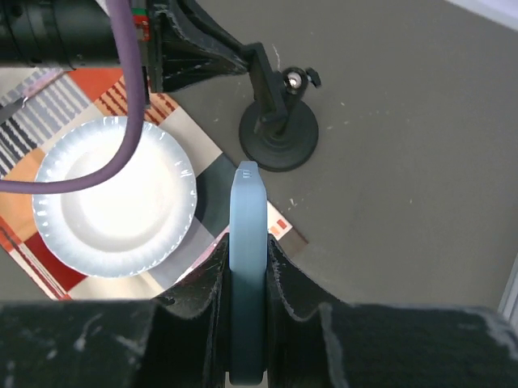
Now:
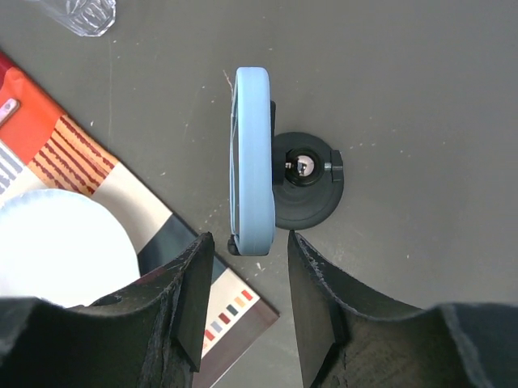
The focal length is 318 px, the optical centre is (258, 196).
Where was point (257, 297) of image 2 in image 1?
[290, 226]
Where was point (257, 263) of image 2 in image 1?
[290, 199]
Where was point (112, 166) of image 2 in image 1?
[172, 109]
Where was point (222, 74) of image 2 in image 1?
[271, 47]
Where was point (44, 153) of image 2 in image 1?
[111, 93]
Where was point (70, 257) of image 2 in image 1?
[129, 181]
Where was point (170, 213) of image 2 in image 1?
[221, 152]
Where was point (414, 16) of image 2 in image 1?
[419, 23]
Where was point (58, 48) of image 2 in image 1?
hidden
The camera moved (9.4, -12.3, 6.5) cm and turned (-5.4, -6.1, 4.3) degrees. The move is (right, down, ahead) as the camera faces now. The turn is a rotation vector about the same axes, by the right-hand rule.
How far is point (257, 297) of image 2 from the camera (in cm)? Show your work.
Same point in image 1: (290, 226)
Lens distortion: small
With the camera's turn undone = (290, 226) rotated by (5.4, 6.1, -4.3) degrees = (326, 192)
Disparity in y = 192 - 297 = -105 px
Pixels from centre = 192 - 196 = -4 px
Depth = (focal length * move down - pixels from centre * move ahead) / disparity = (318 * (-12.3) - (-4) * 6.5) / (-105) = (-3911.4 - (-26)) / (-105) = -3885.4 / (-105) = 37.0 cm
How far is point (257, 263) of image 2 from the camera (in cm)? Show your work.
Same point in image 1: (290, 199)
Lens distortion: small
With the camera's turn undone = (290, 199) rotated by (5.4, 6.1, -4.3) degrees = (324, 165)
Disparity in y = 165 - 263 = -98 px
Pixels from centre = 165 - 196 = -31 px
Depth = (focal length * move down - pixels from centre * move ahead) / disparity = (318 * (-12.3) - (-31) * 6.5) / (-98) = (-3911.4 - (-201.5)) / (-98) = -3709.9 / (-98) = 37.9 cm
